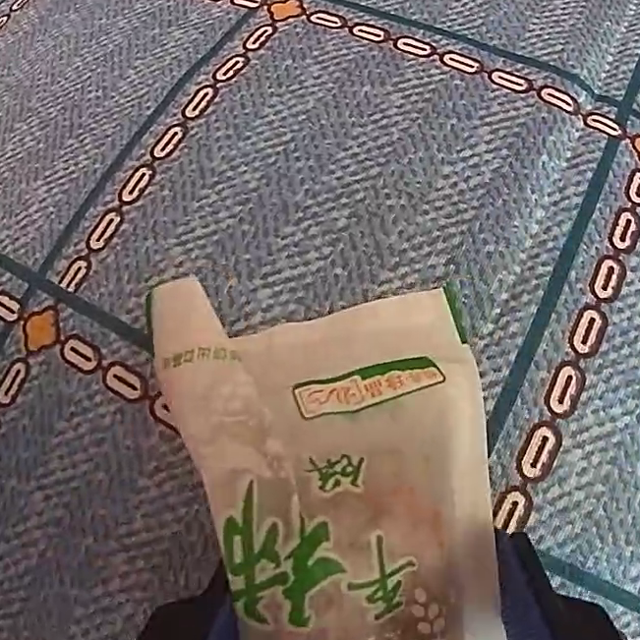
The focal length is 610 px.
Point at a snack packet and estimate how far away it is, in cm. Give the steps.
Pixel: (336, 440)
Opposite edges: (220, 542), (489, 502)
Span in pixels = sqrt((489 - 220)^2 + (542 - 502)^2) = 272 px
Real span ≈ 4.7 cm
Depth = focal length * real span / span in pixels = 610 * 4.7 / 272 = 10.5 cm
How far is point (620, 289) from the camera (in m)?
0.135
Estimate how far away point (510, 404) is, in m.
0.129
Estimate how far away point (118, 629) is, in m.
0.117
